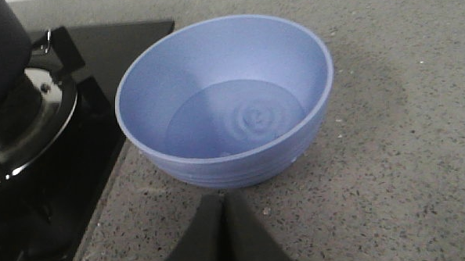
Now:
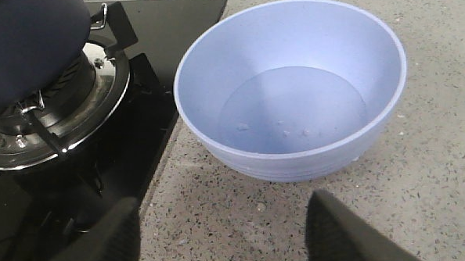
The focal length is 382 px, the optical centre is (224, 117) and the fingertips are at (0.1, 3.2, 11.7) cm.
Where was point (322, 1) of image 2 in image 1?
[257, 16]
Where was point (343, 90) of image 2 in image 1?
[283, 98]
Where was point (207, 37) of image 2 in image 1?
[148, 55]
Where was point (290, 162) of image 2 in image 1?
[228, 165]
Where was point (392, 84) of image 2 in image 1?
[322, 87]
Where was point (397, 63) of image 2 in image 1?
[325, 68]
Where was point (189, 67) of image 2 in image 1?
[130, 84]
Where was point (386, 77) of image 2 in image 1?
[318, 82]
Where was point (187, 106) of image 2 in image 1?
[129, 121]
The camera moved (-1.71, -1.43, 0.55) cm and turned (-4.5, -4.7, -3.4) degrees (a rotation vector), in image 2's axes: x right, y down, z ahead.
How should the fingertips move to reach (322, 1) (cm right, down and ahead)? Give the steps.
Same point in image 1: (257, 16)
Lens distortion: small
Corrected for the turn = (257, 16) rotated by (4.5, 4.7, 3.4) degrees = (297, -15)
Parallax in x = 297 - 322 = -25 px
Pixels from centre = 297 - 224 = 73 px
Depth = (focal length · move right - pixels from centre · move ahead) / parallax = (382 · (-1.71) - 73 · 0.55) / (-25) = (-653.22 - 40.15) / (-25) = -693.37 / (-25) = 27.7 cm
Right of the camera = (x - centre x) · depth / focal length = (322 - 224) · 27.7 / 382 = 7.1 cm
Down from the camera = (y - centre y) · depth / focal length = (1 - 117) · 27.7 / 382 = -8.4 cm
From the fingertips = (right, down, depth) - fingertips = (7.1, -8.4, 27.7) - (0.1, 3.2, 11.7) = (7.0, -11.6, 16.0) cm
If I closed now, would that point be between the fingertips? no
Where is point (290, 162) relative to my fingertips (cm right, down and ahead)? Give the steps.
Same point in image 1: (228, 165)
Lens distortion: small
Corrected for the turn = (228, 165) rotated by (4.5, 4.7, 3.4) degrees = (257, 136)
Parallax in x = 257 - 290 = -33 px
Pixels from centre = 257 - 224 = 33 px
Depth = (focal length · move right - pixels from centre · move ahead) / parallax = (382 · (-1.71) - 33 · 0.55) / (-33) = (-653.22 - 18.15) / (-33) = -671.37 / (-33) = 20.3 cm
Right of the camera = (x - centre x) · depth / focal length = (290 - 224) · 20.3 / 382 = 3.5 cm
Down from the camera = (y - centre y) · depth / focal length = (162 - 117) · 20.3 / 382 = 2.4 cm
From the fingertips = (right, down, depth) - fingertips = (3.5, 2.4, 20.3) - (0.1, 3.2, 11.7) = (3.4, -0.8, 8.6) cm
If I closed now, would that point be between the fingertips? no
